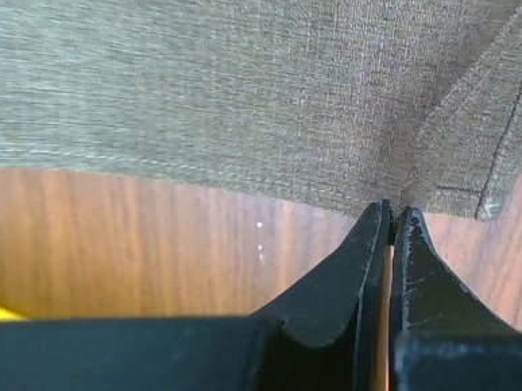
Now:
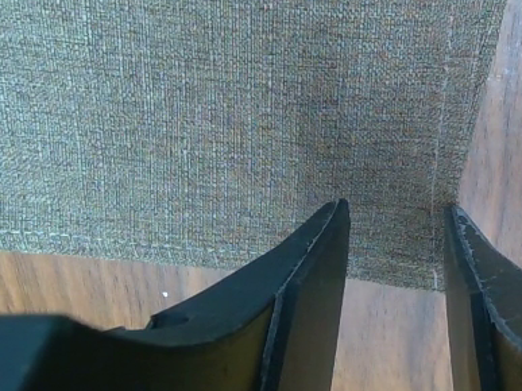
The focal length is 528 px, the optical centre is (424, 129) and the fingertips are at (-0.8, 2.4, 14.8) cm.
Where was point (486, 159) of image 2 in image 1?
out of view
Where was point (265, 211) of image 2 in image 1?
[362, 160]
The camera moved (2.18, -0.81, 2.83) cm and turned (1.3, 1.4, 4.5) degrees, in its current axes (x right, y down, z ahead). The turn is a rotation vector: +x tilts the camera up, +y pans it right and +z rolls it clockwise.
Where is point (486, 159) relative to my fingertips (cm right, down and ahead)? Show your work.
Same point in image 1: out of view, so can't triangulate
Estimated depth ≈ 15.8 cm
Right of the camera = (x − centre x) × depth / focal length = (486 − 424) × 15.8 / 528 = 1.9 cm
Down from the camera = (y − centre y) × depth / focal length = (159 − 129) × 15.8 / 528 = 0.9 cm
Offset = (right, down, depth) − fingertips = (1.9, 0.9, 15.8) − (-0.8, 2.4, 14.8) = (2.7, -1.5, 1.0) cm
Between the fingers? no
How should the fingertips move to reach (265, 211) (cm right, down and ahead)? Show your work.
Same point in image 1: (362, 160)
Lens distortion: small
Corrected for the turn = (362, 160) rotated by (-1.3, -1.4, -4.5) degrees = (352, 177)
Shift in x = 352 − 265 = 87 px
Pixels from centre = 352 − 424 = -72 px
Depth = (focal length × move right − pixels from centre × move ahead) / shift = (528 × 2.18 − (-72) × 2.83) / 87 = (1151.04 − (-203.76)) / 87 = 1354.8 / 87 = 15.6 cm
Right of the camera = (x − centre x) × depth / focal length = (265 − 424) × 15.6 / 528 = -4.7 cm
Down from the camera = (y − centre y) × depth / focal length = (211 − 129) × 15.6 / 528 = 2.4 cm
Offset = (right, down, depth) − fingertips = (-4.7, 2.4, 15.6) − (-0.8, 2.4, 14.8) = (-3.9, 0.0, 0.8) cm
Between the fingers? maybe
